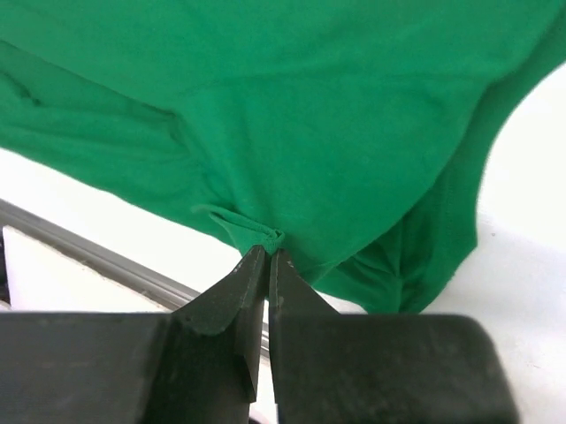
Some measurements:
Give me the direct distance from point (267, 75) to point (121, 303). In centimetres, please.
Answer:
28.7 centimeters
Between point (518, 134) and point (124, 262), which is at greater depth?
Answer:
Point (124, 262)
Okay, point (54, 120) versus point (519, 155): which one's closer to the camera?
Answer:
Point (519, 155)
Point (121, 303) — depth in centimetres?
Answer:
37.3 centimeters
